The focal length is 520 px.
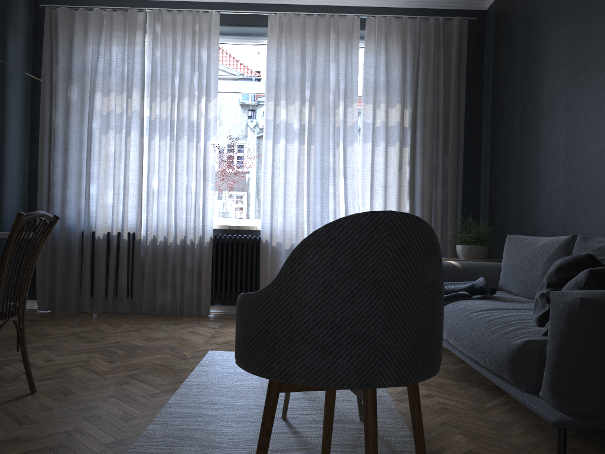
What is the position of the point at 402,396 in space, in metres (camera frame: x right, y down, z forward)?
(0.47, 0.76, 2.48)

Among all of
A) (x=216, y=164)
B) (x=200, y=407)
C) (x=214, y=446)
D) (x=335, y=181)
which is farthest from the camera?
(x=216, y=164)

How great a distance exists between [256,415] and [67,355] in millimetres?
1543

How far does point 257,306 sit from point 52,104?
13.8 ft

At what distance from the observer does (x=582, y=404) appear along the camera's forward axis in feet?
5.14

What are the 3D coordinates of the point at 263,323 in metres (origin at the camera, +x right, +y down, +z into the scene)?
(-0.11, 0.24, 1.41)

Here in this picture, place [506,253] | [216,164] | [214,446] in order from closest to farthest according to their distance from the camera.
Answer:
[214,446]
[506,253]
[216,164]

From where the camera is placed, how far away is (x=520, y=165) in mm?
4100

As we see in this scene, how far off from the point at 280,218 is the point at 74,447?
3177mm

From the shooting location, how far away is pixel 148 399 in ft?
7.62

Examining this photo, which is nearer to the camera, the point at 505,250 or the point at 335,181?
the point at 505,250

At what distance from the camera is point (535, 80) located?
12.7 ft

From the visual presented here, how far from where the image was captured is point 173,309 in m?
4.78

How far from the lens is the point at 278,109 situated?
4739 mm

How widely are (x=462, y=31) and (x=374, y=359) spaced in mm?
4271

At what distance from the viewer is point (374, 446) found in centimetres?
136

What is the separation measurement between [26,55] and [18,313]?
357cm

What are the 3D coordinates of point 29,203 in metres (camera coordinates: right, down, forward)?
(-2.58, -0.31, 4.95)

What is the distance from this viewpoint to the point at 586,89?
3.17m

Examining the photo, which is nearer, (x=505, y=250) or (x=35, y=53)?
(x=505, y=250)

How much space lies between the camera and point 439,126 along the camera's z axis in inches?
187

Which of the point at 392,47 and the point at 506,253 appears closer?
the point at 506,253

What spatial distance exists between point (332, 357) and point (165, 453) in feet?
2.62
